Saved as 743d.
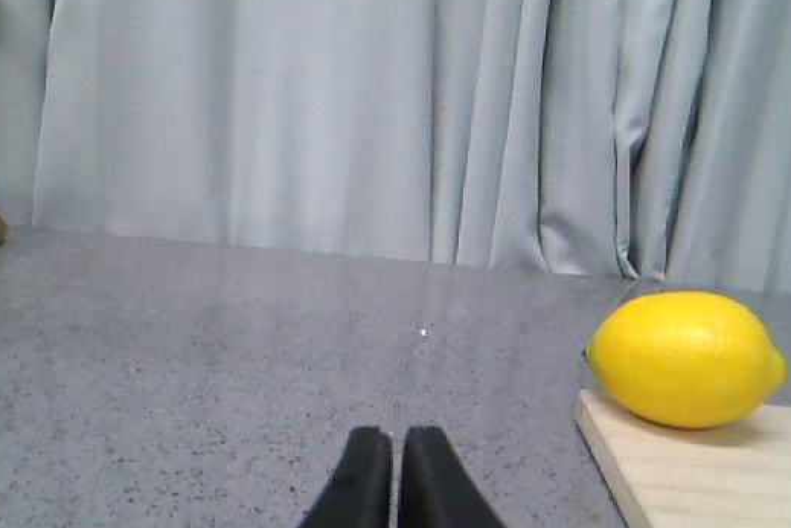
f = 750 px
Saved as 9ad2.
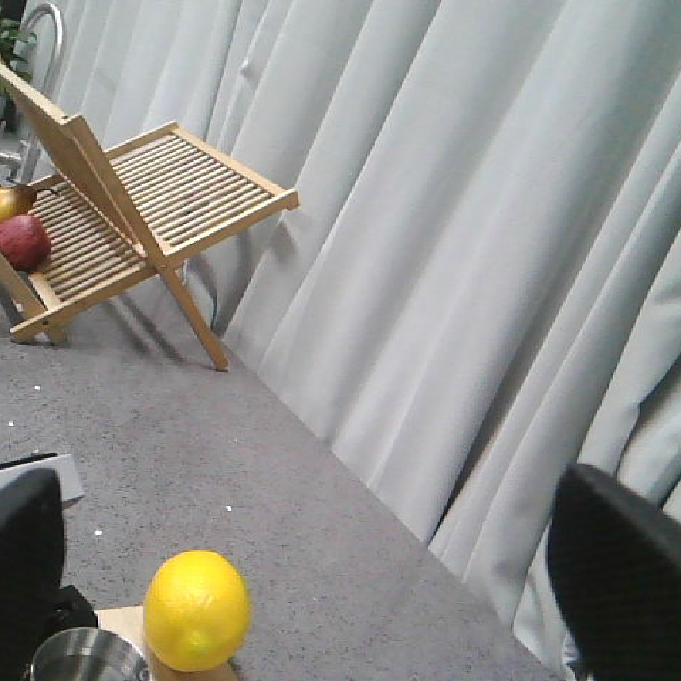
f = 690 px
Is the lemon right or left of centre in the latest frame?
left
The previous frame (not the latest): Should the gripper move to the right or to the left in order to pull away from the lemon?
left
